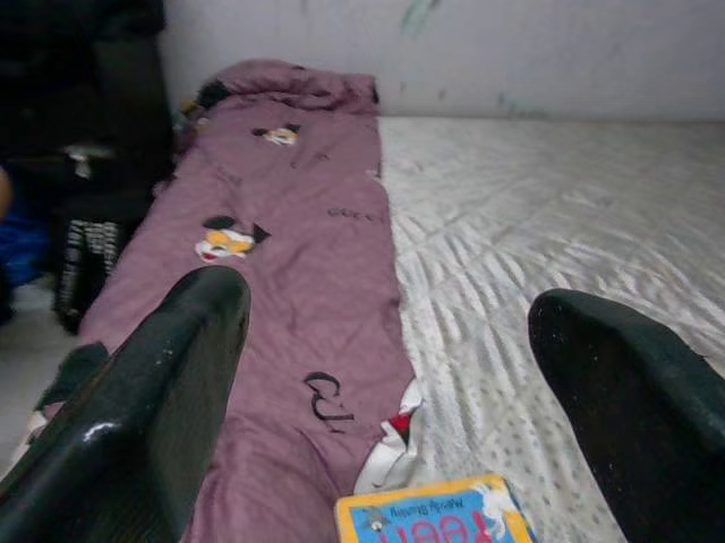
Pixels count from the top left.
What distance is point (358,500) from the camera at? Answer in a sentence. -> Judging by eye, point (358,500) is 406 mm from the camera.
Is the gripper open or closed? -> The gripper is open.
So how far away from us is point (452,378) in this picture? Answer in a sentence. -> Point (452,378) appears at a camera distance of 543 mm.
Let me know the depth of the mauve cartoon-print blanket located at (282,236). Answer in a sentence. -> The distance between the lens and the mauve cartoon-print blanket located at (282,236) is 746 mm.
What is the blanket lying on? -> The blanket is lying on the mattress.
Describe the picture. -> A mauve blanket with cartoon faces lies along a pale patterned mattress against a wall, with a colorful book at the bottom edge between two dark gripper fingers.
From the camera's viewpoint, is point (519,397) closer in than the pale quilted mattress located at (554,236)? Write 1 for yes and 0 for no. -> 1
